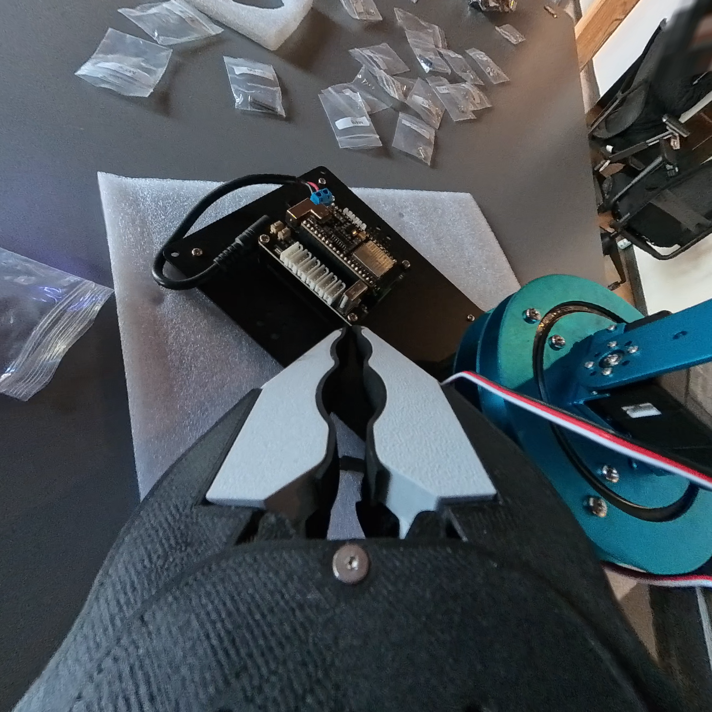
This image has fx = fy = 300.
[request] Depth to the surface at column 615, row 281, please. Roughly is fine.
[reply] 237 centimetres
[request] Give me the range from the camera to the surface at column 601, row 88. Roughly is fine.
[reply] 383 centimetres
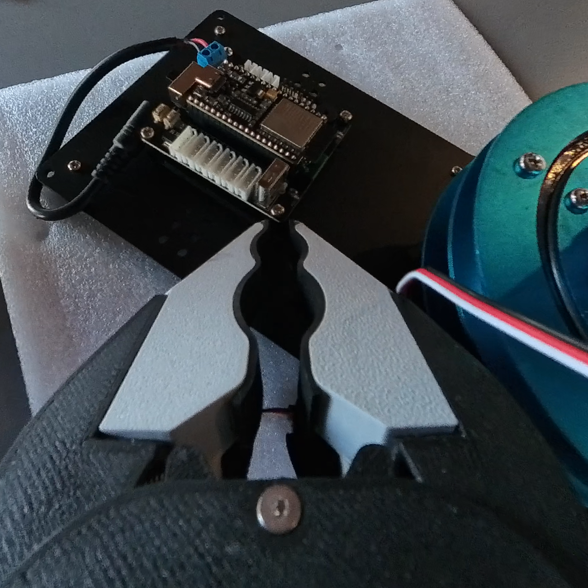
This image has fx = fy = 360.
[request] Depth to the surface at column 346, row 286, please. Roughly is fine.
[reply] 10 centimetres
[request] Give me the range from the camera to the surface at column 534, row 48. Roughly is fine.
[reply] 22 centimetres
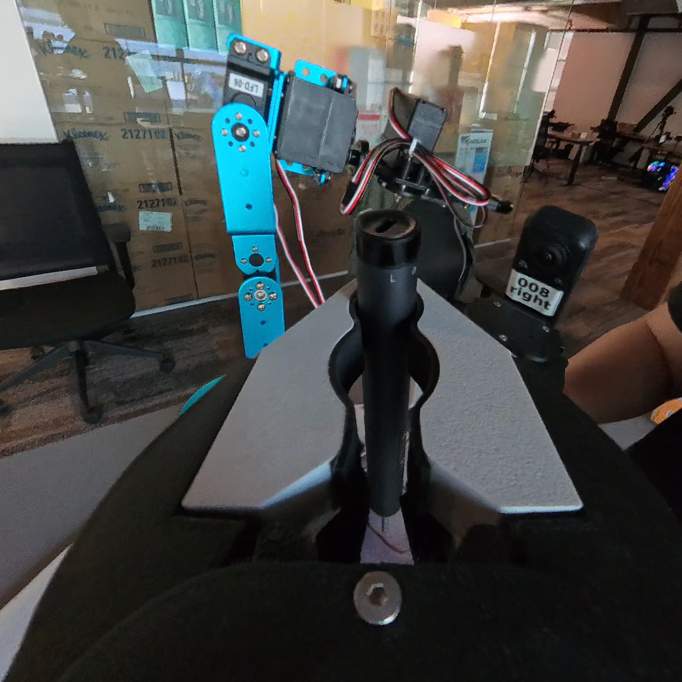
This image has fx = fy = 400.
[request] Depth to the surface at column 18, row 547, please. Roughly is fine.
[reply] 34 centimetres
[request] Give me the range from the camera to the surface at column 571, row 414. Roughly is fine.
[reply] 8 centimetres
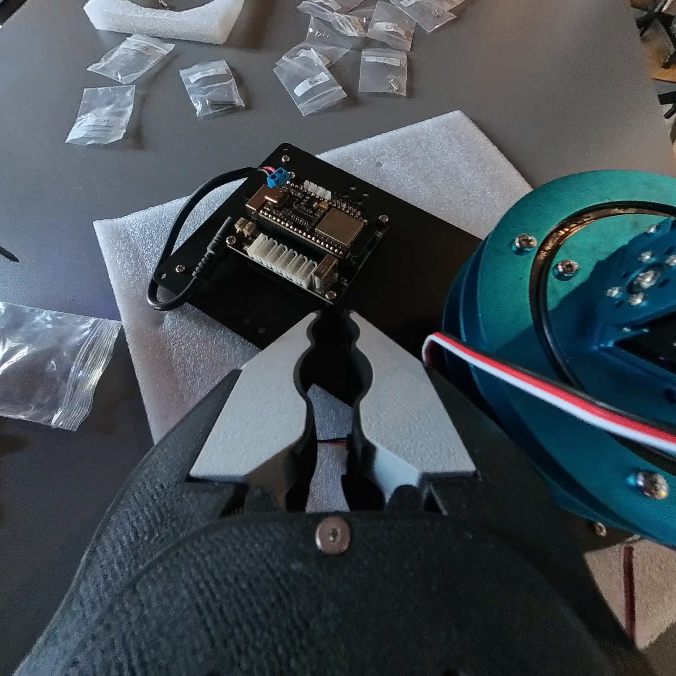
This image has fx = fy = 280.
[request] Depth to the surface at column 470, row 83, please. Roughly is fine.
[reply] 25 centimetres
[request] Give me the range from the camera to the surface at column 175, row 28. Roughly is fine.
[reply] 24 centimetres
